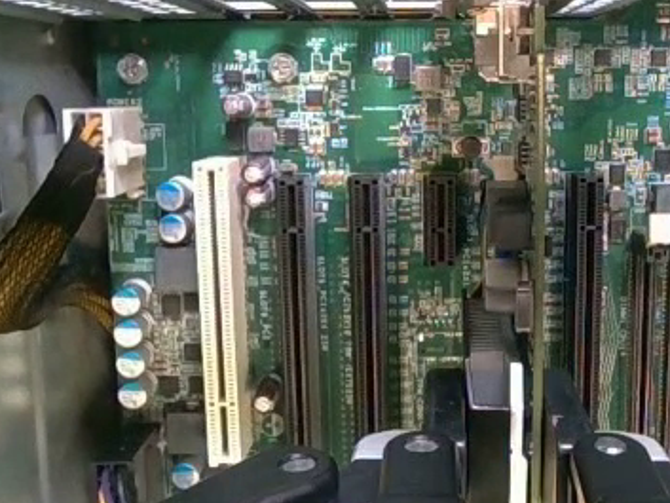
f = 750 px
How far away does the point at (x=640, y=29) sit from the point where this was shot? Around 19.5 centimetres
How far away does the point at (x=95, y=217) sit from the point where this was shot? Around 22.0 centimetres
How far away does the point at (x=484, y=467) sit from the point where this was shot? Around 12.8 centimetres
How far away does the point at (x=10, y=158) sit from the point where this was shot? Around 19.1 centimetres
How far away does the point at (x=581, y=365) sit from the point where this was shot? Around 21.0 centimetres
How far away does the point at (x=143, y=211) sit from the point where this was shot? Around 22.1 centimetres
